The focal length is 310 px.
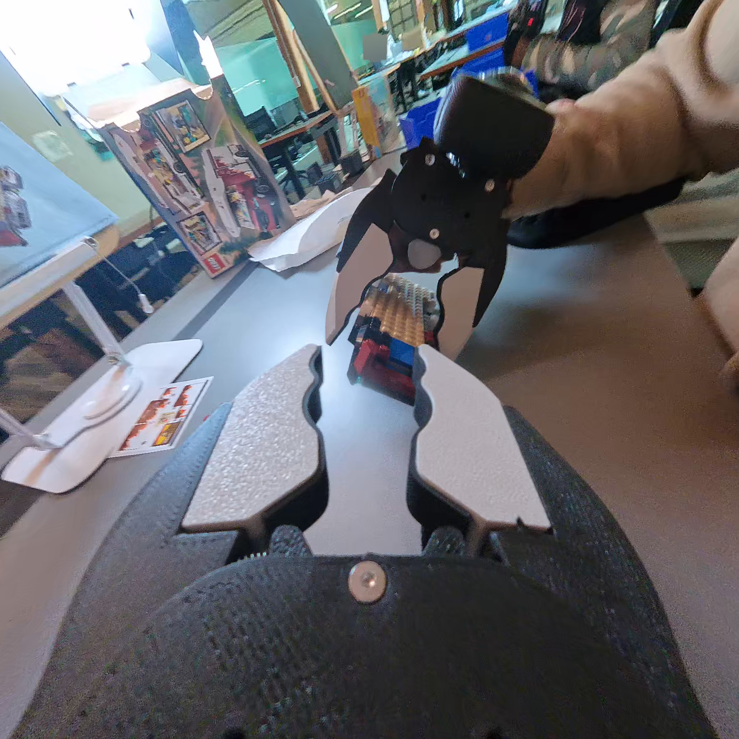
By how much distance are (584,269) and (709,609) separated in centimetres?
25.7

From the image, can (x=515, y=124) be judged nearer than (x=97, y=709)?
No

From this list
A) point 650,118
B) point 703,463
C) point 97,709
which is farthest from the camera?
point 650,118

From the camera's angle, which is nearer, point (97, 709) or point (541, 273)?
point (97, 709)

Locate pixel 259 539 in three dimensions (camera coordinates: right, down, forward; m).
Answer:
(-0.023, 0.035, 0.064)

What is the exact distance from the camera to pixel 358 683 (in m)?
0.040

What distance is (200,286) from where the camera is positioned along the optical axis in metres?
0.623

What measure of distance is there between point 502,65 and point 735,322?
3.357ft

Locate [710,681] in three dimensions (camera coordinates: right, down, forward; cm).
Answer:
(12.5, 11.4, 11.4)

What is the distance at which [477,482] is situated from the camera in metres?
0.071

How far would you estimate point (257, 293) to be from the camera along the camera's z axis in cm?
50.6

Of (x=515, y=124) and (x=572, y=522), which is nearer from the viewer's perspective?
(x=572, y=522)

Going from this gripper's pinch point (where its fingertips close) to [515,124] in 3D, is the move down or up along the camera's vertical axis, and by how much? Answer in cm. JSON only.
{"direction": "up", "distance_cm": 8.2}

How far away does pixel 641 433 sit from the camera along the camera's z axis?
17.8cm

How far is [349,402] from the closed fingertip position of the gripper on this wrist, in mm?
133

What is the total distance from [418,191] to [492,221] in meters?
0.050

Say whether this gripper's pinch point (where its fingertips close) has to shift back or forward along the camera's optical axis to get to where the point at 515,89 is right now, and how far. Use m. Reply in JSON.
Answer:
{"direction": "back", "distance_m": 0.029}

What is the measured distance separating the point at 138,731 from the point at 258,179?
0.731 m

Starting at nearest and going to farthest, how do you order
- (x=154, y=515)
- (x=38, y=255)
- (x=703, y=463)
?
(x=154, y=515) → (x=703, y=463) → (x=38, y=255)

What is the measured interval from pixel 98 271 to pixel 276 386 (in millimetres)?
1688

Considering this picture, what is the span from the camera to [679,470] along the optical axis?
0.160m

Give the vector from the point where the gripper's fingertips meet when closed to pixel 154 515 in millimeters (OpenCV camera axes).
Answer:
(-43, 38, -82)

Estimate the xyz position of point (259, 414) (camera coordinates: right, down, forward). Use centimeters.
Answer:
(-3.1, 1.3, 8.9)

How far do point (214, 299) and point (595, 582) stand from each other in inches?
24.10

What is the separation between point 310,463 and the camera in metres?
0.074

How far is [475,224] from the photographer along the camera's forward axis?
0.200 m

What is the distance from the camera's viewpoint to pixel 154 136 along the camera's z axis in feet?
1.644
